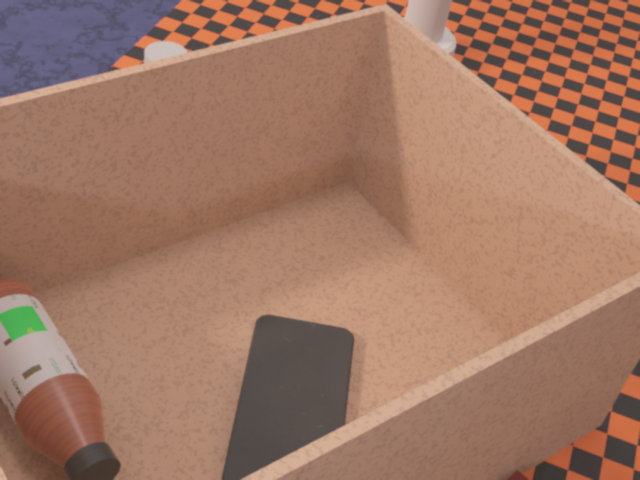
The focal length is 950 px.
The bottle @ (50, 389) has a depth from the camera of 56 cm.
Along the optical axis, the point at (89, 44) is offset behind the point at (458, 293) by 162 cm.
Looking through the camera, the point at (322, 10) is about 103 cm away.
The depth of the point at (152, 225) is 70 cm.
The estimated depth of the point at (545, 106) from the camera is 96 cm.
